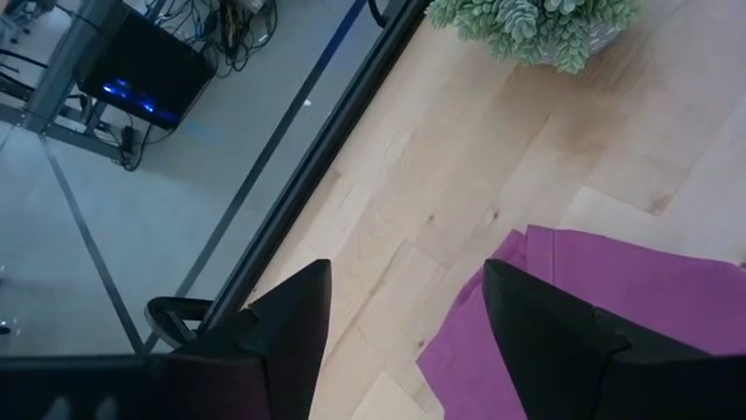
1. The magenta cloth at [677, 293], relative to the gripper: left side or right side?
Right.
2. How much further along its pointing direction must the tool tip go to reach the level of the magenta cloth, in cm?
Roughly 6.7 centimetres.
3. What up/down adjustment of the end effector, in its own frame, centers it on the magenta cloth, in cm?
Down by 4.7 centimetres.
